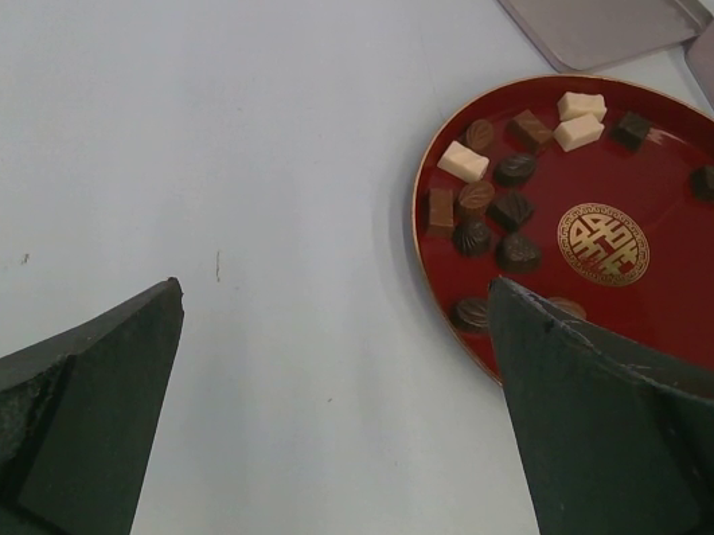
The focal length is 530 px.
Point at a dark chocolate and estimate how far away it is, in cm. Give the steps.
Location: (713, 184)
Endpoints: (713, 166), (713, 202)
Apparent size = 202 − 166 = 36 px
Real size ≈ 2.9 cm
Distance = focal length × real size ÷ apparent size = 530 × 2.9 ÷ 36 = 42.7 cm
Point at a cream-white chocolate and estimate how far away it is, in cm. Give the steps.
Location: (459, 161)
Endpoints: (445, 153), (483, 173)
Apparent size = √((483 − 445)² + (173 − 153)²) = 43 px
Real size ≈ 3.4 cm
Distance = focal length × real size ÷ apparent size = 530 × 3.4 ÷ 43 = 41.9 cm
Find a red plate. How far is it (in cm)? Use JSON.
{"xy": [701, 266], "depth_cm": 39.3}
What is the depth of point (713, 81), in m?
0.47
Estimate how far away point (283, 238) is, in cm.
39.4
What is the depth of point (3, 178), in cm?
41.0
